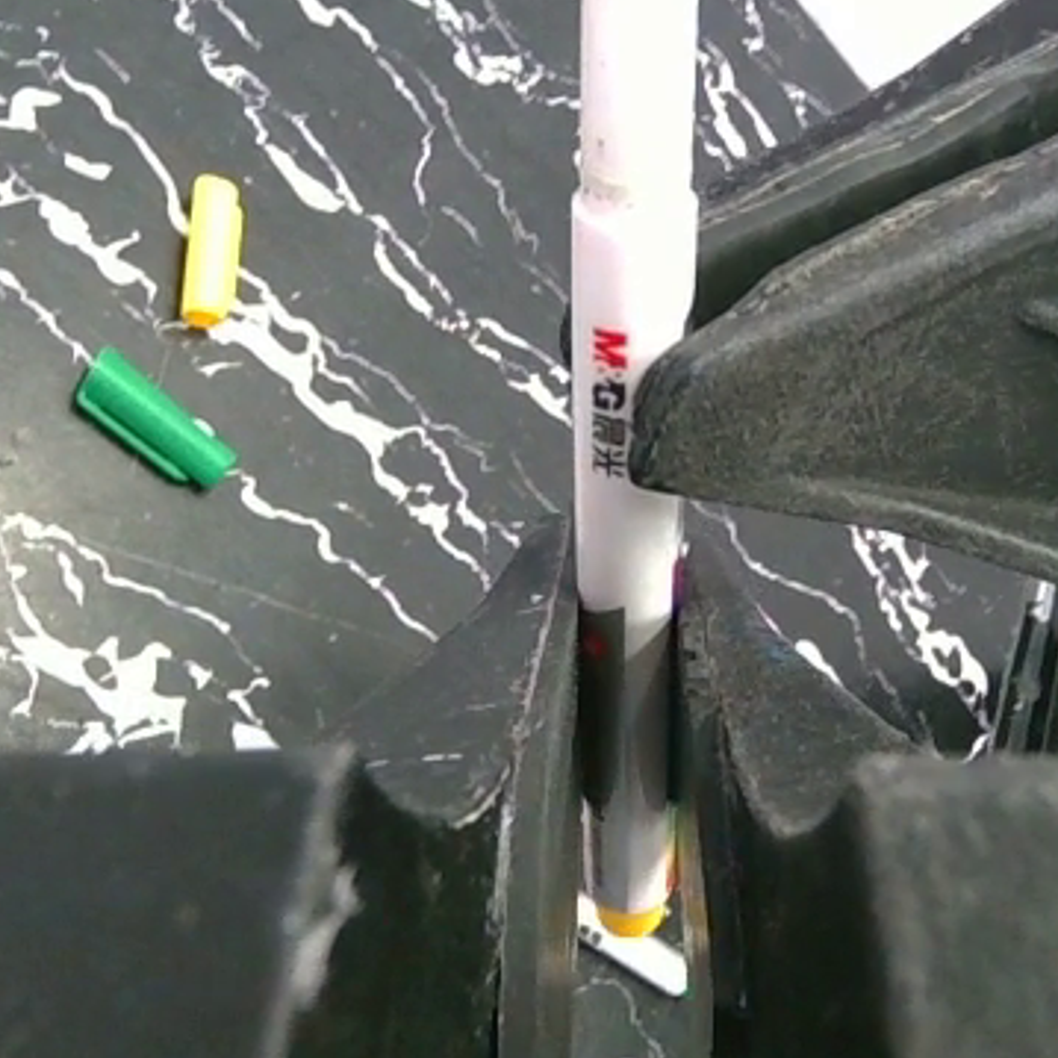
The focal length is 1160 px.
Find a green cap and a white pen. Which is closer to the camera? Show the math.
Green cap: pixel (119, 399), depth ≈ 27.6 cm
White pen: pixel (638, 207), depth ≈ 8.9 cm
Comparison: 8.9 < 27.6
Answer: white pen
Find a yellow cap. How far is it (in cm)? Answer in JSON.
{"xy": [210, 272], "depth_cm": 30.5}
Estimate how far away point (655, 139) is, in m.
0.086
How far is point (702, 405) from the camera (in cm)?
9.3
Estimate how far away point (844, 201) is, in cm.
10.7
